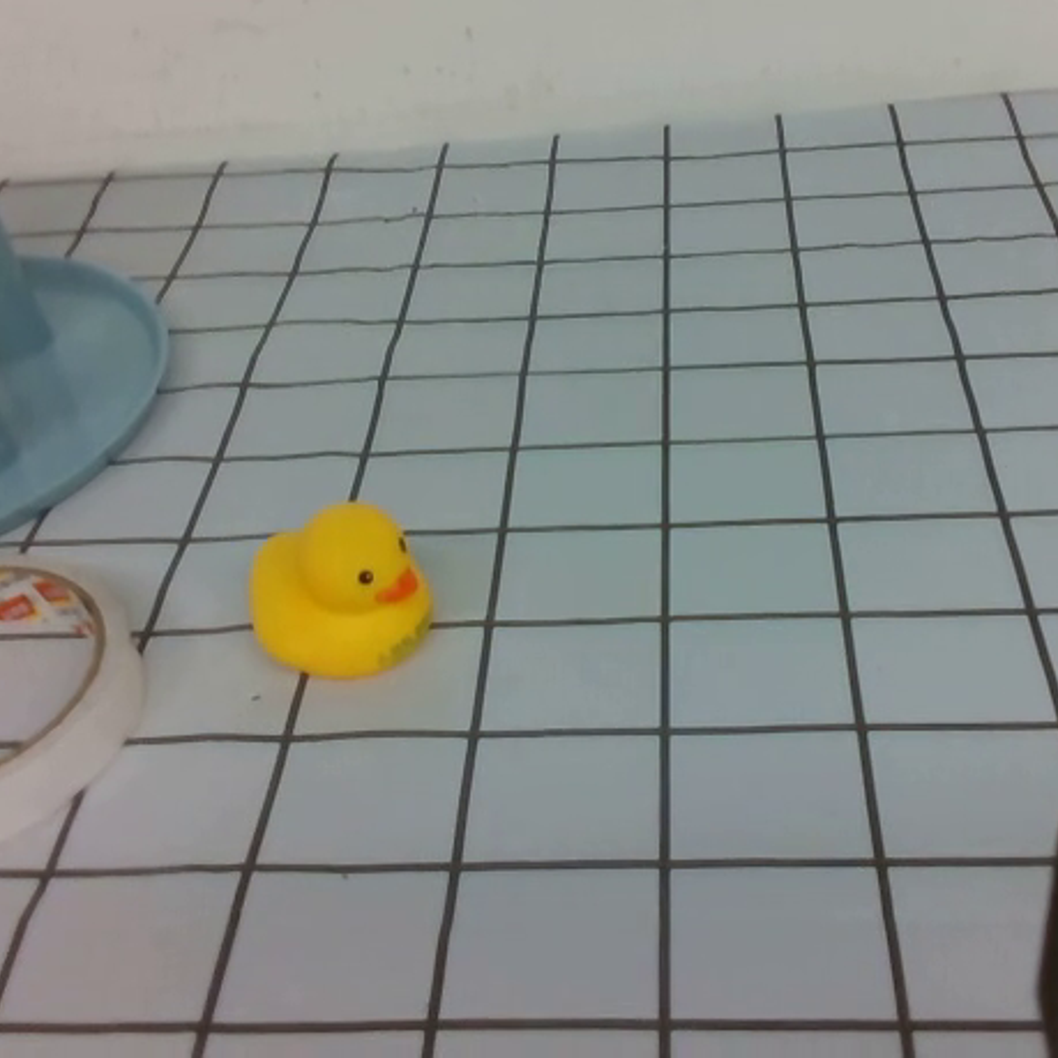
Q: Estimate how far from the lens the duck @ x=339, y=595 is.
A: 32.8 centimetres.
Q: the duck @ x=339, y=595, width
A: 4.2 centimetres.
